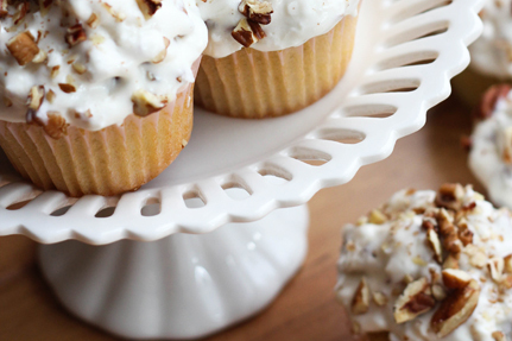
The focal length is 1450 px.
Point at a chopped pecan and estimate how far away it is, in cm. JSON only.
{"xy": [455, 309], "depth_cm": 41.7}
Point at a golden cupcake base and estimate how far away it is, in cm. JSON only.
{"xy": [276, 76], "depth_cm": 42.7}
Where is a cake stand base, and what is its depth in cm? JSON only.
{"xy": [179, 277], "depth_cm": 47.1}
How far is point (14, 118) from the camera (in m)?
0.39
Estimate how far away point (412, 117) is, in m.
0.39
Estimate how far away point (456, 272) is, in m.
0.42
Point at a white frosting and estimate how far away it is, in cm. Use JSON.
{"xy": [284, 0], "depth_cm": 40.3}
